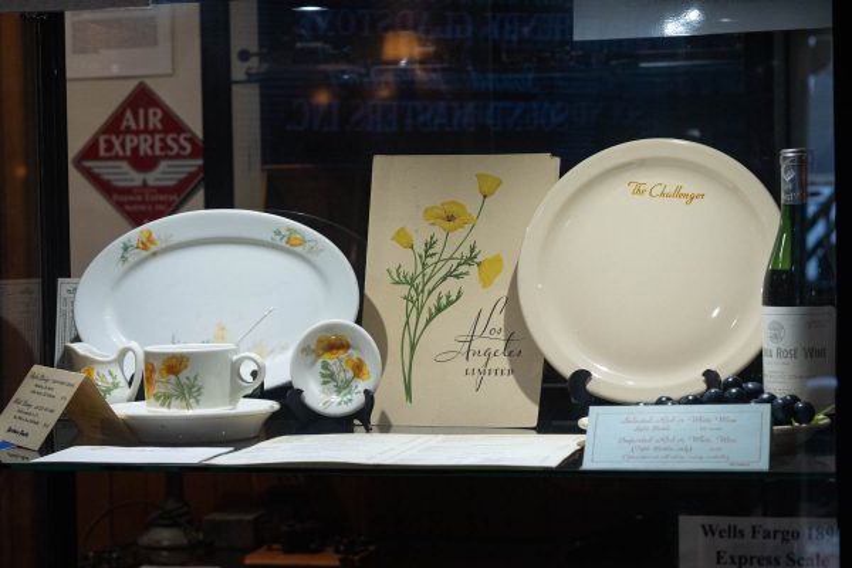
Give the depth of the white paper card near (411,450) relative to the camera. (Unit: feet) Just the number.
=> 5.3
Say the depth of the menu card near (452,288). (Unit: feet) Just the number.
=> 6.0
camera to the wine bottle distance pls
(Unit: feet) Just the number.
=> 5.4
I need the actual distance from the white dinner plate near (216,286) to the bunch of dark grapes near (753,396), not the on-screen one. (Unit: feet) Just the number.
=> 1.9
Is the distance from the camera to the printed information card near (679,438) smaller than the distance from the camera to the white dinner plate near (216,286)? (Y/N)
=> Y
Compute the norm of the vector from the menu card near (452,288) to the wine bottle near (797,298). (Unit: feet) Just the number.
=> 1.2
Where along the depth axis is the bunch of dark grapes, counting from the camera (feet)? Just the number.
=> 5.2
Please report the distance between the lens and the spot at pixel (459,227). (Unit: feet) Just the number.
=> 6.0
